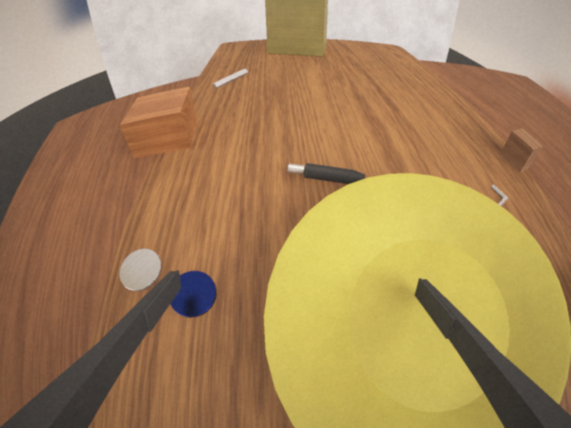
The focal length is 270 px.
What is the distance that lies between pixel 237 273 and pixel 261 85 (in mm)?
207

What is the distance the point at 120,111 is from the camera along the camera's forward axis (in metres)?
0.24

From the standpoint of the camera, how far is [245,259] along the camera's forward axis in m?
0.13

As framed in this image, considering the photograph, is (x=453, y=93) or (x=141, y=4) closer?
(x=453, y=93)

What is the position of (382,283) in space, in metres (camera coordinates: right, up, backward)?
(0.043, -0.031, -0.114)

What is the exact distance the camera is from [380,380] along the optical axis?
8.7 centimetres

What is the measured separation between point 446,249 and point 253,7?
1.909 ft

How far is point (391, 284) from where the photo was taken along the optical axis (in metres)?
0.11

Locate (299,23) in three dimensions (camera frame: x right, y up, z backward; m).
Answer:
(0.018, 0.243, -0.289)

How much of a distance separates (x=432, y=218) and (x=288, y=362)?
102mm

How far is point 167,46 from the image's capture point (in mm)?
466

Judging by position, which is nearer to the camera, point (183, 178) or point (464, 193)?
point (464, 193)

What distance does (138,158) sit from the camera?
0.604ft

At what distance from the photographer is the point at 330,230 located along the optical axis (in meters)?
0.12

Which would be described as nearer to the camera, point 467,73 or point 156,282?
point 156,282

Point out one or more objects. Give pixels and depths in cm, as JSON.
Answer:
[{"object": "plate", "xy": [376, 323], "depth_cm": 10.2}, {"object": "hex key", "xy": [500, 194], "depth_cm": 15.2}, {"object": "coin", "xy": [194, 294], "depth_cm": 11.4}, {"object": "block", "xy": [160, 123], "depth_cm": 16.7}, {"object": "plug", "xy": [326, 173], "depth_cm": 15.5}]

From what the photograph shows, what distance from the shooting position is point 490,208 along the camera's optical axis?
4.83 inches

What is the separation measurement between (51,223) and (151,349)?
0.13 m
